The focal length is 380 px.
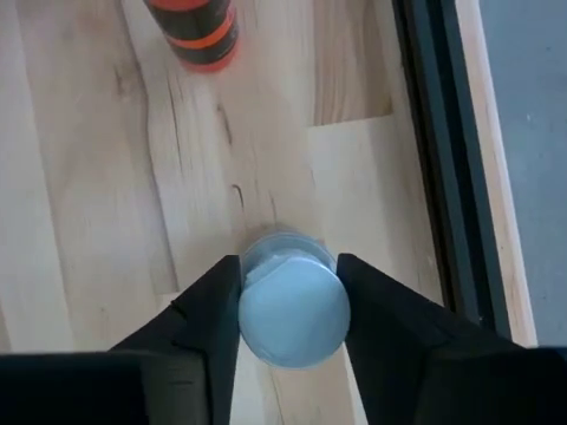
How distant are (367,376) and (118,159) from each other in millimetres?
153

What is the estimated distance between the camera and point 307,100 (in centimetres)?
18.9

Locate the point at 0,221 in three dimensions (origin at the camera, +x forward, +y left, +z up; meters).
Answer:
(0.181, 0.141, -0.004)

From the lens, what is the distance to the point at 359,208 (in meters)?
0.190

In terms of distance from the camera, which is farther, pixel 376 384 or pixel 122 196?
pixel 122 196

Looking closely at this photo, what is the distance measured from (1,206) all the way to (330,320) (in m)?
0.178

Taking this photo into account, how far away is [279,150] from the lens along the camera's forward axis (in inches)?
7.41

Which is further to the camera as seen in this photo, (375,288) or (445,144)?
(445,144)

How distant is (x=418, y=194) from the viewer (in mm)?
192

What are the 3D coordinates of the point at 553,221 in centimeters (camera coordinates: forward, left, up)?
(107.0, -72.5, -2.4)

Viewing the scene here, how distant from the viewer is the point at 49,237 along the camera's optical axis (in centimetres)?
18.3

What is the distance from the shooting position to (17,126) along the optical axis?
18.2 cm

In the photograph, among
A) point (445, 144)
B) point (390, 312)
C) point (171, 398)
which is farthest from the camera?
point (445, 144)

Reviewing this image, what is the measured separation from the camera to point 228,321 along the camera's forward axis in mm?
78

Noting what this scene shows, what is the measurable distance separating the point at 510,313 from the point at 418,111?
0.351 feet

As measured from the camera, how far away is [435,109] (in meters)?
0.176

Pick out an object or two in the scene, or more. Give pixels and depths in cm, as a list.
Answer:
- small paint bottle [294,305]: 9.0 cm

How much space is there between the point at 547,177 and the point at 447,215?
1.097 metres
